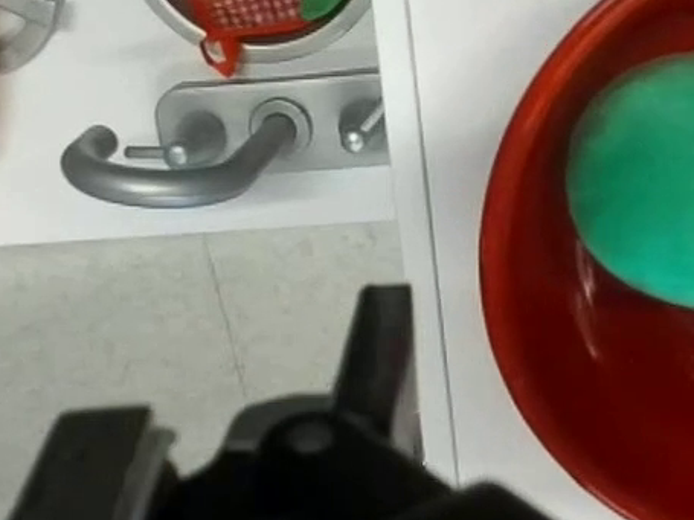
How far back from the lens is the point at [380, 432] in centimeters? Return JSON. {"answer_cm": 12.3}
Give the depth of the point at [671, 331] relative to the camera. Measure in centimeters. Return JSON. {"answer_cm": 28.3}
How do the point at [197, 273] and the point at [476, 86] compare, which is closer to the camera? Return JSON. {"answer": "point at [476, 86]"}
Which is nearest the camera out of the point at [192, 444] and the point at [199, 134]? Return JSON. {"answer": "point at [199, 134]"}
